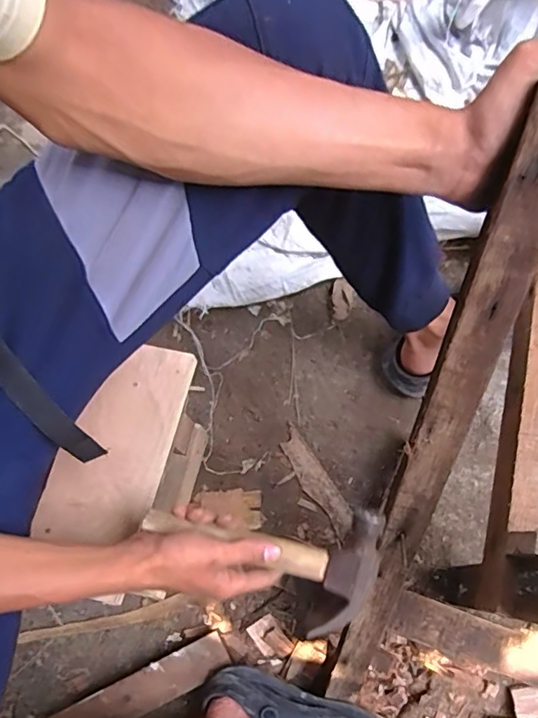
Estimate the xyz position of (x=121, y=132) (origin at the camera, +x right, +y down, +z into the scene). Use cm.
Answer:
(-8.7, -12.8, 37.4)

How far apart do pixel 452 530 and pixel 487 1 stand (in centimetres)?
82.7

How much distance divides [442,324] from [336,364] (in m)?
0.204

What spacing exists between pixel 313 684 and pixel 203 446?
1.277 ft

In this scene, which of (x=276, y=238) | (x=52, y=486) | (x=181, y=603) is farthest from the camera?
(x=276, y=238)

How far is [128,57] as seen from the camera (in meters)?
0.368

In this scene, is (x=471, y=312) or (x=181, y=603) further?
(x=181, y=603)

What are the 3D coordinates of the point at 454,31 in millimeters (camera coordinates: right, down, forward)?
(321, -517, 998)

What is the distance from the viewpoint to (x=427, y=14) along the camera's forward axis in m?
1.037

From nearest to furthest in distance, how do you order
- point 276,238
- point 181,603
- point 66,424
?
1. point 66,424
2. point 181,603
3. point 276,238

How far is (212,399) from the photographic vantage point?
873 mm

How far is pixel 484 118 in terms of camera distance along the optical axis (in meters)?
0.383

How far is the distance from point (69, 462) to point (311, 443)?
14.43 inches

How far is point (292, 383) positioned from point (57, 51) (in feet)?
1.860

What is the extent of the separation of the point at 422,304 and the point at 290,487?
0.328 meters

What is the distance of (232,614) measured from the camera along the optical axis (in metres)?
0.700

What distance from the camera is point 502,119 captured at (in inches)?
14.97

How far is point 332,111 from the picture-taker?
1.301 ft

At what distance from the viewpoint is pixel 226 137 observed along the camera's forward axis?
384 millimetres

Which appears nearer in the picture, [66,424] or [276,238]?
[66,424]

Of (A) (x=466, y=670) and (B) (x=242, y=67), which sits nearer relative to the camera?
(B) (x=242, y=67)

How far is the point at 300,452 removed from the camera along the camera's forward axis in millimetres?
794

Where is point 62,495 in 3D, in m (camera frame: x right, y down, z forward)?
(-0.215, 0.153, 0.547)
